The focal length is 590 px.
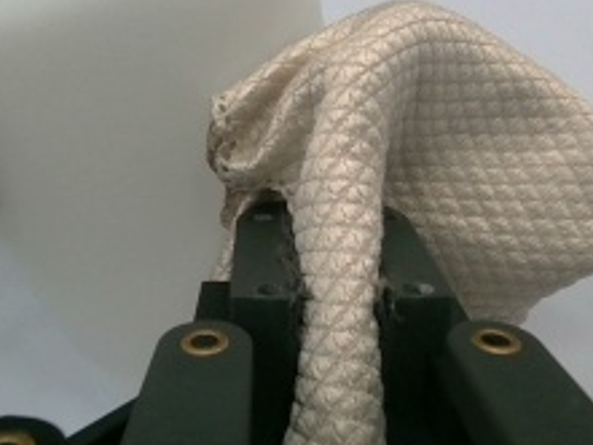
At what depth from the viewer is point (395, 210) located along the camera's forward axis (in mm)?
107

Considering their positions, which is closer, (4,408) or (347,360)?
(347,360)

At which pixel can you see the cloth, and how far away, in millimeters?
(427, 167), 104 millimeters

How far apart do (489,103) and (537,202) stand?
0.02 m

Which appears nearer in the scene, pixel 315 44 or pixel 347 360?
pixel 347 360

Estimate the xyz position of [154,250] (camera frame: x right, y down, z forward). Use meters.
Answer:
(-0.030, 0.006, 0.121)

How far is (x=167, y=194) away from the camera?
0.11m

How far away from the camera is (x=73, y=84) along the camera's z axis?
0.342 ft

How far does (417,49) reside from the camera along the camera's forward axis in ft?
0.30

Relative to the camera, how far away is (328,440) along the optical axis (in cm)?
7.4

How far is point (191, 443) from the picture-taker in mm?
55

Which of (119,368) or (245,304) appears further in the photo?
(119,368)

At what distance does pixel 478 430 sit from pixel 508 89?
0.06m

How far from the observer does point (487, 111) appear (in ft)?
0.32

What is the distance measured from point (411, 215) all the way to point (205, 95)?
4.3 cm

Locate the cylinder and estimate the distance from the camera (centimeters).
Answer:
[105, 111], 10.9 centimeters

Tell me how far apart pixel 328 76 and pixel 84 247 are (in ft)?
0.24

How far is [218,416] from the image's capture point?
0.06 meters

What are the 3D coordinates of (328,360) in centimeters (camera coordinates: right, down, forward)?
(0.4, 1.8, 7.7)
